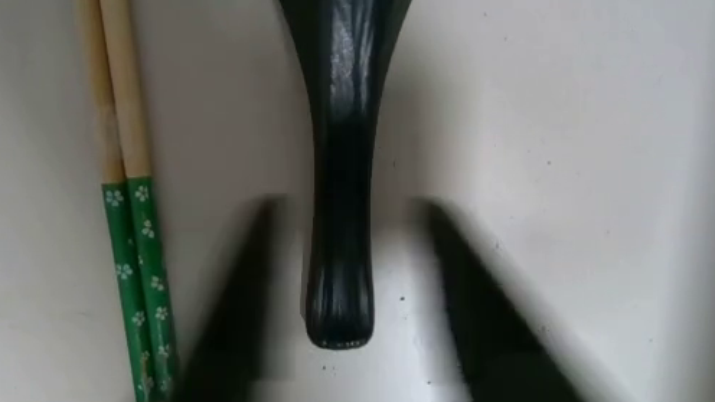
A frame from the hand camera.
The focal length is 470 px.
What is the distance between the chopsticks seen at (124,179) and the pulled-out drawer seen at (549,107), measured point to point? Measure in mm. Reply in plain English. roughly 137 mm
How far is the pulled-out drawer seen at (549,107) from me, looking through this camera? Measure in mm. Reply in plain English. 157 mm, roughly.
Tell me the distance from the viewpoint to the chopsticks seen at (124,179). Measure in mm. Reply in plain English. It's 141 mm away.
If I'm looking through this camera, how far away is the surface at (486,91)? Measure in mm. Reply in plain English. 153 mm.
Which one is more distant from the lens: the surface at (111,28) or the surface at (317,388)? Reply in plain English. The more distant is the surface at (317,388).
What's the distance to the surface at (180,235) from the camera position? Measure in mm. Reply in plain English. I'd estimate 152 mm.
the surface at (467,189) further than 210 mm from cam no
what's the real distance the surface at (123,51) to the surface at (486,91)
Measure in mm. Reply in plain English. About 111 mm.
